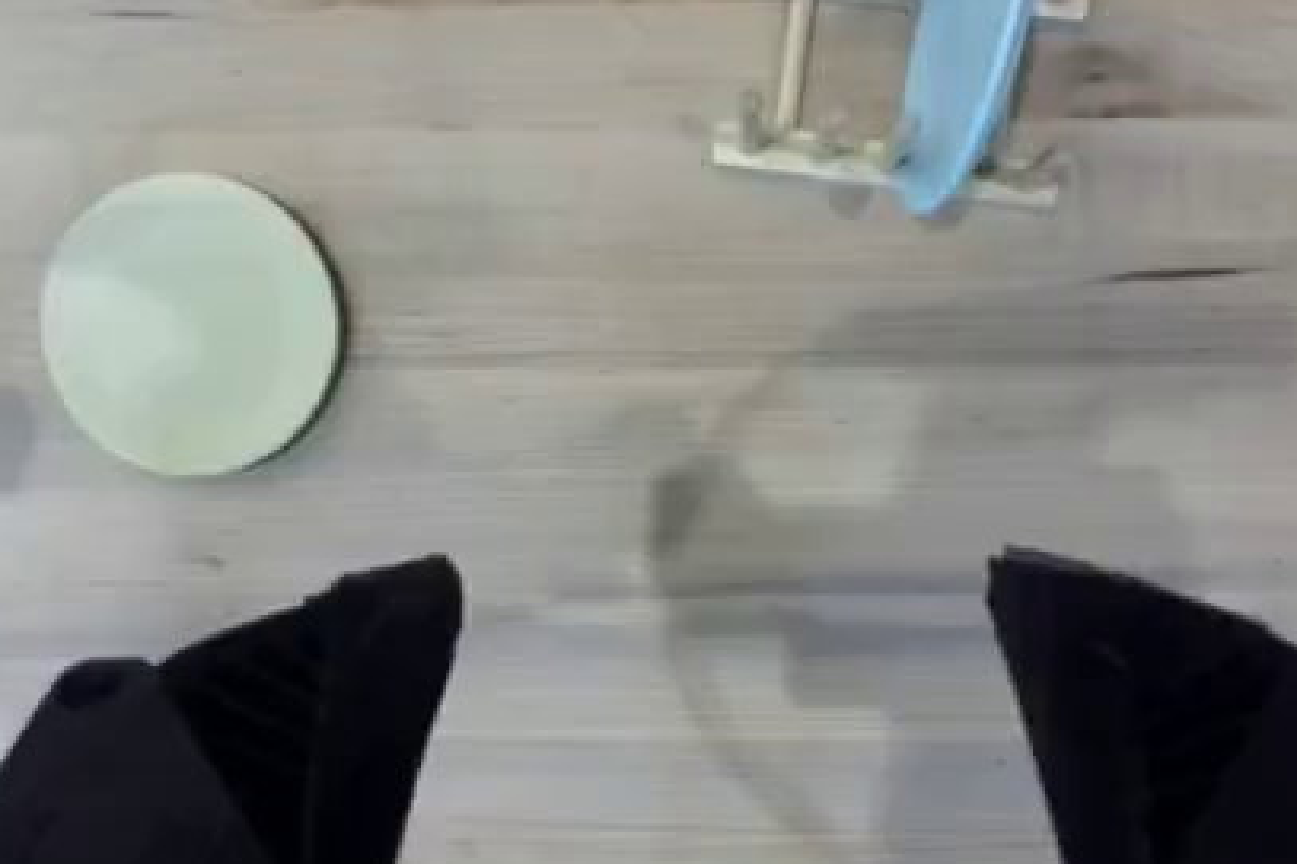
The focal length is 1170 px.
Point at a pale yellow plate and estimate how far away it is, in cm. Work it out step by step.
Location: (186, 288)
Edges: (191, 176), (191, 473)
Span in the image = 473 - 176 = 297 px
Real span ≈ 11.4 cm
Distance from the camera = focal length × real span / span in the image = 1170 × 11.4 / 297 = 44.9 cm
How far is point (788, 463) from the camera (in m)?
0.450
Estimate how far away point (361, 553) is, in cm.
45.8
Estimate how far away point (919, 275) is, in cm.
44.3
